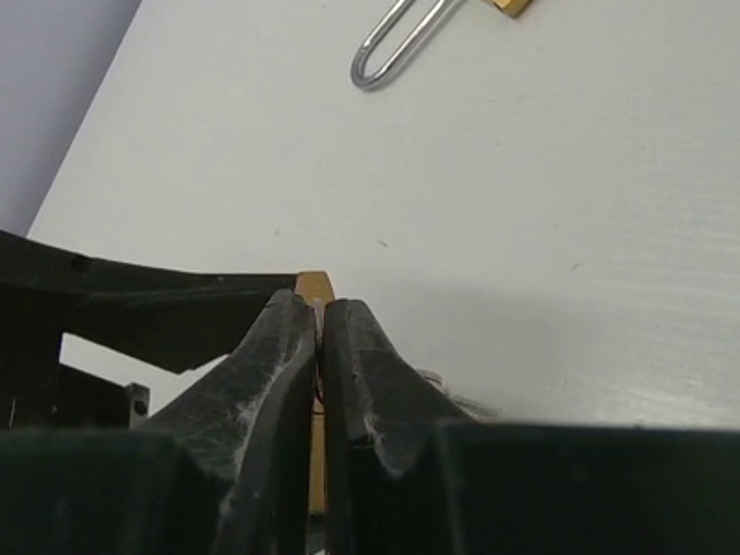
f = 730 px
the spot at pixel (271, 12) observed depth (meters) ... 0.556
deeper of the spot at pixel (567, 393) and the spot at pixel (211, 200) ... spot at pixel (211, 200)
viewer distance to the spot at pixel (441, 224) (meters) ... 0.346
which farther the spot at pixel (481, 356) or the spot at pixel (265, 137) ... spot at pixel (265, 137)
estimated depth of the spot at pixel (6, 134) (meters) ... 0.731
